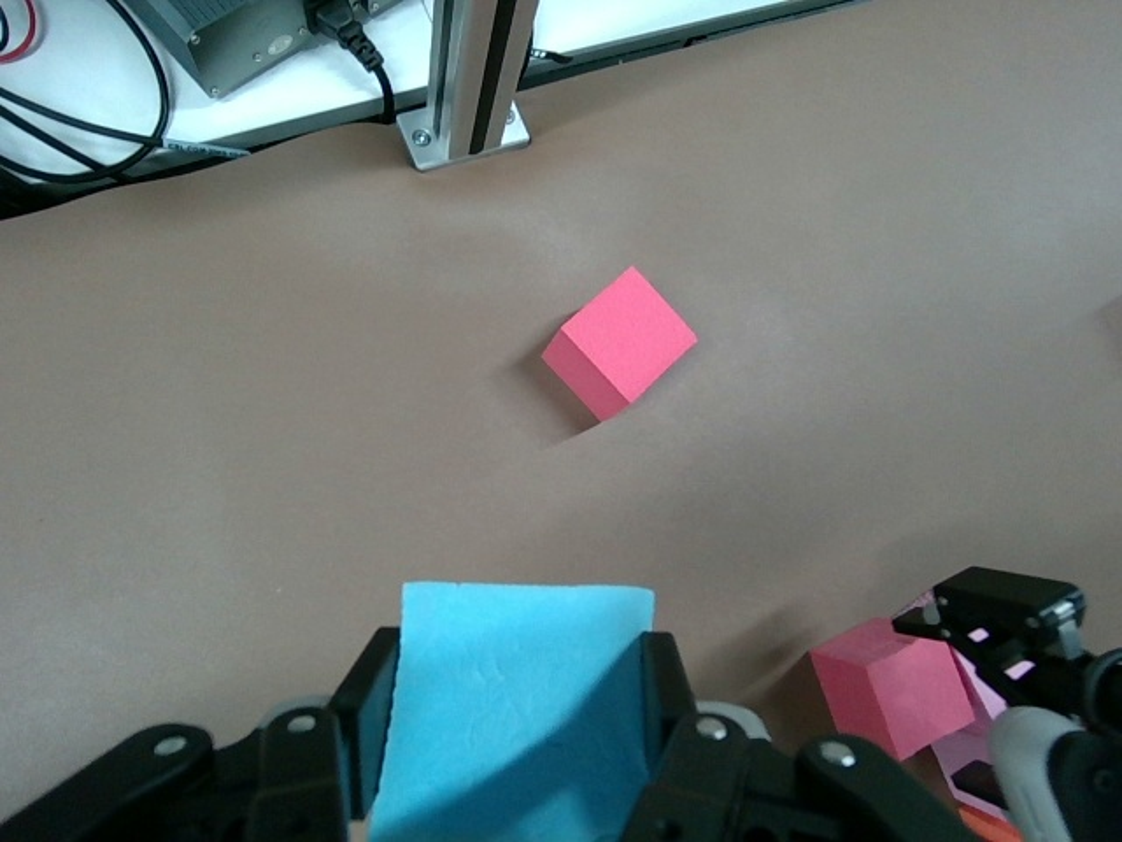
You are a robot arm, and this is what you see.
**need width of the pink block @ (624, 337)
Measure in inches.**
about 3.0in

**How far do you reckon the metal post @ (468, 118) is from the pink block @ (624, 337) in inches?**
about 6.3in

